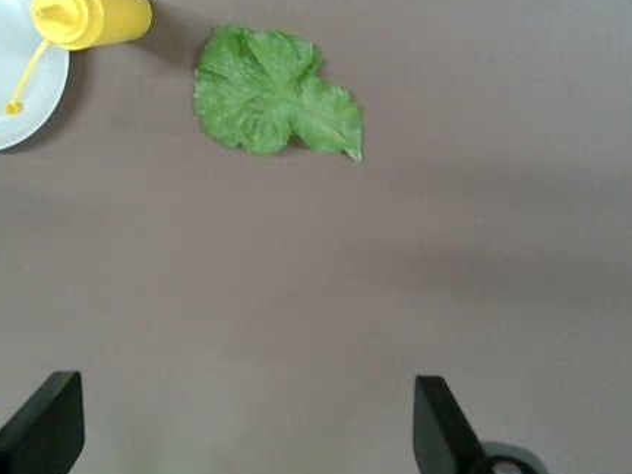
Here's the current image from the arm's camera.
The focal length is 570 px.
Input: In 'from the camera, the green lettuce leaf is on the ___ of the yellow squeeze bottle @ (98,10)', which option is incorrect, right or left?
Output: left
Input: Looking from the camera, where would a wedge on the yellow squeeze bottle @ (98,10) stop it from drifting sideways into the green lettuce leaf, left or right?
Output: right
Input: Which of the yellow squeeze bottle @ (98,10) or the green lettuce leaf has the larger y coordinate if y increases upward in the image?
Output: the yellow squeeze bottle
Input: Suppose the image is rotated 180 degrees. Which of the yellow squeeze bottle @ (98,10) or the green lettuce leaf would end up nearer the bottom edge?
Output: the yellow squeeze bottle
